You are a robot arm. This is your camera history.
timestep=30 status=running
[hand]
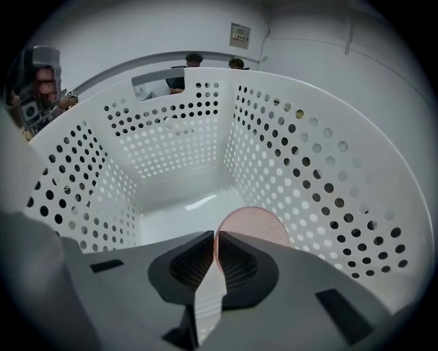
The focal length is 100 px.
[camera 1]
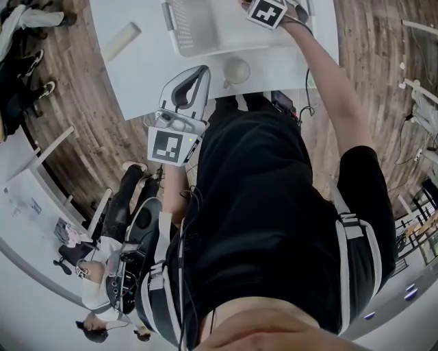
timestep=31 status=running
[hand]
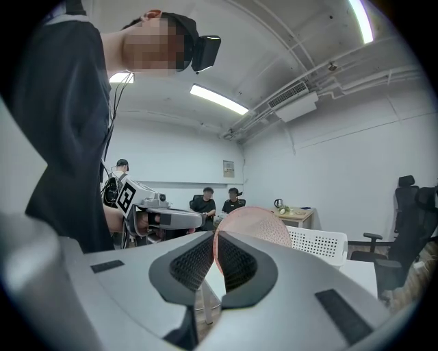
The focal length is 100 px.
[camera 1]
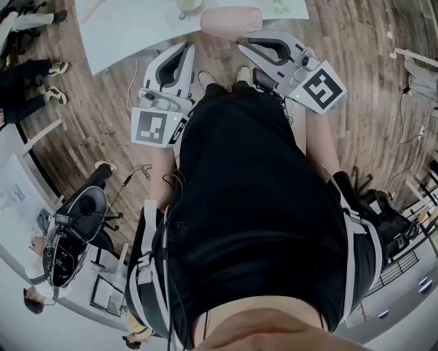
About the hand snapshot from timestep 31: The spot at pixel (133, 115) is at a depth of 2.00 meters.
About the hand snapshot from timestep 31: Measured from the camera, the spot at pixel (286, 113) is 1.90 meters away.
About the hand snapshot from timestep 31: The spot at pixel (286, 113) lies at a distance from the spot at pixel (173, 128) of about 2.93 meters.
